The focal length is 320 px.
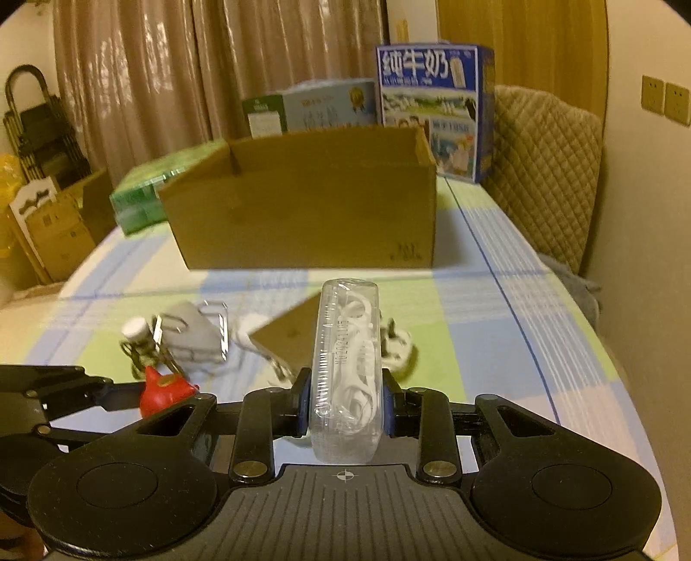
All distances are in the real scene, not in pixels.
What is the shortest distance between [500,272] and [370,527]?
1.216ft

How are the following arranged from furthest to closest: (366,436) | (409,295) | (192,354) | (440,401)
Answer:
(409,295)
(192,354)
(366,436)
(440,401)

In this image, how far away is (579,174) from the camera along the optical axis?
0.607 m

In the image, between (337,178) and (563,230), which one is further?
(563,230)

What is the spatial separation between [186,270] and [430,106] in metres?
0.520

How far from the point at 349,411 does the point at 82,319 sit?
466mm

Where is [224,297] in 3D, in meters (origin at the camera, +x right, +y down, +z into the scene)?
(-0.146, -0.002, 0.372)

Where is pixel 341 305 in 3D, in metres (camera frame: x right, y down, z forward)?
(-0.002, 0.003, 0.142)

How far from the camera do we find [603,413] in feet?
0.637

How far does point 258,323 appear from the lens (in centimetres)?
30.9

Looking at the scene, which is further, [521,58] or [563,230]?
[563,230]

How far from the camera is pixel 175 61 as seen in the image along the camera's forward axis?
1.091 m

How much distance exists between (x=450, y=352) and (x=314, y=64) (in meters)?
1.427

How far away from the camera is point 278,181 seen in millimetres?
316

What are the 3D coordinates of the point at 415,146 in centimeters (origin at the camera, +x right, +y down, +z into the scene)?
(10.7, -23.3, 44.9)

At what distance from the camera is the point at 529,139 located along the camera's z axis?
58.6 cm

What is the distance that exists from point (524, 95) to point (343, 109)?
0.417 metres

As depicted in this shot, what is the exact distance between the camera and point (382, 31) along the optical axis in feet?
3.410

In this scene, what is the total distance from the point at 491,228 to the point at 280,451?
16.07 inches

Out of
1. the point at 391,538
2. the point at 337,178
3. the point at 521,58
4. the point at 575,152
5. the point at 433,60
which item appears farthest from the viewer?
the point at 575,152

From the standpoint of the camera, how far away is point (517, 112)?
558mm

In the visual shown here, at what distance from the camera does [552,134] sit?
0.573 metres

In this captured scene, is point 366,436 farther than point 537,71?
No
